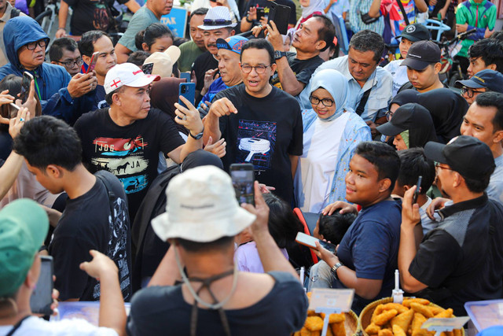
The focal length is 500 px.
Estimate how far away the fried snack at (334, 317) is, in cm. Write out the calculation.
Endpoints: (321, 317), (345, 317)
Physical span ≈ 10.4 cm
Apparent span = 345 − 321 = 24 px
Distance from the camera = focal length × physical span / apparent span = 500 × 10.4 / 24 = 216.7 cm
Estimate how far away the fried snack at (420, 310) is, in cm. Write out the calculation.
Endpoints: (411, 303), (433, 316)
Physical span ≈ 11.4 cm
Apparent span = √((433 − 411)² + (316 − 303)²) = 26 px
Distance from the camera = focal length × physical span / apparent span = 500 × 11.4 / 26 = 219.2 cm
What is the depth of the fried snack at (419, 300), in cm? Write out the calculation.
Endpoints: (402, 301), (430, 303)
Physical span ≈ 12.7 cm
Apparent span = √((430 − 402)² + (303 − 301)²) = 28 px
Distance from the camera = focal length × physical span / apparent span = 500 × 12.7 / 28 = 226.8 cm
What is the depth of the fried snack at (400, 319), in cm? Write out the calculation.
Endpoints: (413, 310), (403, 330)
Physical span ≈ 10.0 cm
Apparent span = √((413 − 403)² + (330 − 310)²) = 22 px
Distance from the camera = focal length × physical span / apparent span = 500 × 10.0 / 22 = 227.3 cm
